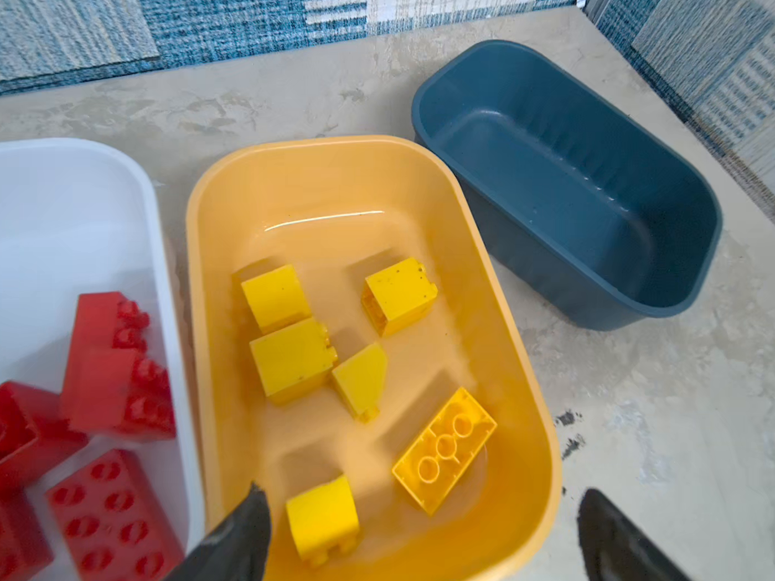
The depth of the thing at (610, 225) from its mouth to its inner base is 0.06 meters.
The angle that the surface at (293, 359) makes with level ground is 0 deg.
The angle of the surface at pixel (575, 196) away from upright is 87 deg.
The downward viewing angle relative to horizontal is 63 deg.
